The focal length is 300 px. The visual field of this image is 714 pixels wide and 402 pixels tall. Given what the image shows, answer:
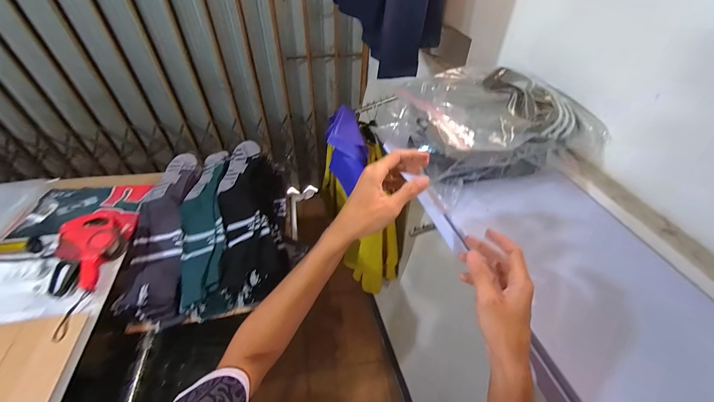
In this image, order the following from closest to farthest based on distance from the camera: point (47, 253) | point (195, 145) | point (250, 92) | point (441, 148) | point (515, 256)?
point (515, 256) → point (441, 148) → point (47, 253) → point (250, 92) → point (195, 145)

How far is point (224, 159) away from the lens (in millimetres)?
1022

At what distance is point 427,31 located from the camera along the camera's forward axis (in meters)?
0.697

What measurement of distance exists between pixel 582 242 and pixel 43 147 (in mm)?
2421

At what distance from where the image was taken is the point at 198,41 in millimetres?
1518

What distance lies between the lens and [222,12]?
145.8 centimetres

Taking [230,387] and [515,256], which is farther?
[515,256]

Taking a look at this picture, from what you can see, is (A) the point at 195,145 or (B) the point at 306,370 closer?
(B) the point at 306,370

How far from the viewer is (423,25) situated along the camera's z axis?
2.238 feet

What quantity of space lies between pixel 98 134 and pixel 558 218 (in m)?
2.198

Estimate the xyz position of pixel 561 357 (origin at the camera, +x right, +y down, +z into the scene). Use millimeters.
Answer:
(273, 209, 407)

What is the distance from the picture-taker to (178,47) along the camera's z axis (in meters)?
1.518

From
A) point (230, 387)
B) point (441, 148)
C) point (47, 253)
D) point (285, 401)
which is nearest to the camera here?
point (230, 387)

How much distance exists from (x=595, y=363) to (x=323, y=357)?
135.4 cm

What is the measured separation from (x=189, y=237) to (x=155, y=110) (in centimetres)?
115.0

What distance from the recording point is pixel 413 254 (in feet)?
4.167

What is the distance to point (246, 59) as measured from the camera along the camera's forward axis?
5.223ft

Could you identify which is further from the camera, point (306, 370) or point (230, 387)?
point (306, 370)

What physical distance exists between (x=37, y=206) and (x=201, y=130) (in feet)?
3.177

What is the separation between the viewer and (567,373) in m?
0.392

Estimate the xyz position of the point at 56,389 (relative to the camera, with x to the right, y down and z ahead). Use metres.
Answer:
(-0.562, 0.352, 0.569)

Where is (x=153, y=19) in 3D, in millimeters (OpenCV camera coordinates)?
(-944, -839, 1410)

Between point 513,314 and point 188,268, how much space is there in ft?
2.584
